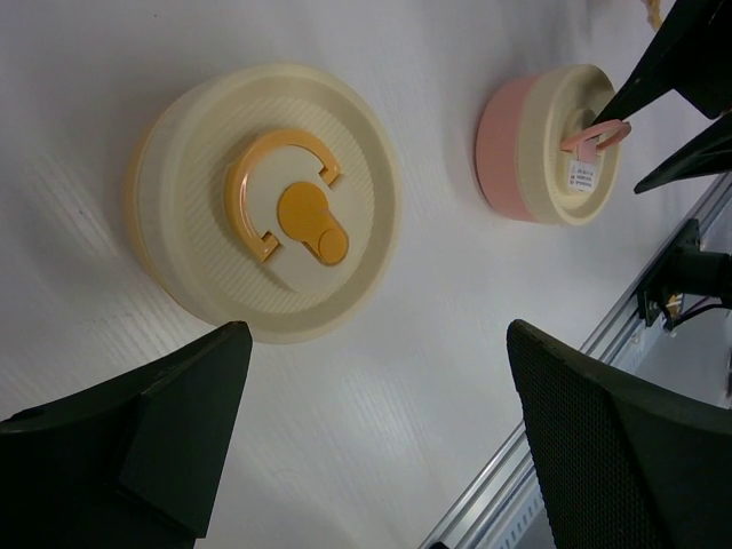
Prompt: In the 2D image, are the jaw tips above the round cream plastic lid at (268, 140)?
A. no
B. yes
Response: A. no

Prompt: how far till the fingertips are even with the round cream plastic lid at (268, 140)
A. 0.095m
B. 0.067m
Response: B. 0.067m

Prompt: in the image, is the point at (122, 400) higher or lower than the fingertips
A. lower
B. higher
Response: A. lower

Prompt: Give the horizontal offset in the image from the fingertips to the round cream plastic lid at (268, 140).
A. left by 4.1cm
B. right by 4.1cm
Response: A. left by 4.1cm

